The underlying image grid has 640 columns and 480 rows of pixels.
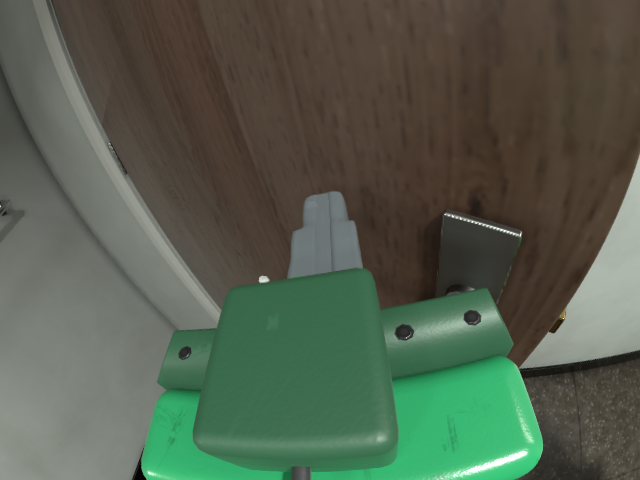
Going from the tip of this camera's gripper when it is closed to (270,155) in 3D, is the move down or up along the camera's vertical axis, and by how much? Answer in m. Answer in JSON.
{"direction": "up", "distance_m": 0.046}

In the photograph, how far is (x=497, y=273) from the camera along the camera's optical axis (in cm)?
13.2

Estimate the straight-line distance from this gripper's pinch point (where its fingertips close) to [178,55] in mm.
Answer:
178

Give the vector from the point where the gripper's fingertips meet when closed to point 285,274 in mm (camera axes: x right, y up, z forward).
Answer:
(-43, -53, 170)

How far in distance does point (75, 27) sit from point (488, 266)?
2.097 feet

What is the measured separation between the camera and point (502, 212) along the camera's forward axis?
0.377 feet

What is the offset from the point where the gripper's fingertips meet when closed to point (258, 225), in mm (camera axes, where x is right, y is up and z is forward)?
(-66, 1, 128)

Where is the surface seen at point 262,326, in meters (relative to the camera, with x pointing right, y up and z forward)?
(-0.010, -0.015, 0.049)

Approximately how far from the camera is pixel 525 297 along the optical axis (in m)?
0.133

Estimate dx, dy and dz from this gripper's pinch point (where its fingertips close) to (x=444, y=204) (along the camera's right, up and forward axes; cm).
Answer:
(5.7, 0.4, -2.3)

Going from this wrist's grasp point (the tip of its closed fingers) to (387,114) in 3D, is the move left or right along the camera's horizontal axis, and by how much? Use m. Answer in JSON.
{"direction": "right", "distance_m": 0.026}

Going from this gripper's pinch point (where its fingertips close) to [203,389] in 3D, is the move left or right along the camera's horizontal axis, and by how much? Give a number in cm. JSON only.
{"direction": "left", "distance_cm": 2.4}

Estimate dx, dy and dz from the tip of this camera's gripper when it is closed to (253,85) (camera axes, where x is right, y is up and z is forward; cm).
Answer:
(-4.5, 8.2, 0.1)

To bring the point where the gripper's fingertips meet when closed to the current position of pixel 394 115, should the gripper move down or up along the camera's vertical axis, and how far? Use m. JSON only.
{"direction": "up", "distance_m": 0.042}

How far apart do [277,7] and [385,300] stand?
0.216m

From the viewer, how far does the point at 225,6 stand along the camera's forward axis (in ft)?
0.408

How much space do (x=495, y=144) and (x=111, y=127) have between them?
2.034 feet

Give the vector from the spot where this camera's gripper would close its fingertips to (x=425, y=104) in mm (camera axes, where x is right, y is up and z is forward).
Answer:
(40, 43, -51)

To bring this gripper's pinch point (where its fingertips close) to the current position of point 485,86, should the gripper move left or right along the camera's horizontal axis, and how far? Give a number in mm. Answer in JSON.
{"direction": "right", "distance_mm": 57}

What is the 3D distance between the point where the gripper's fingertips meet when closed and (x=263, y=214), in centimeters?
12.0
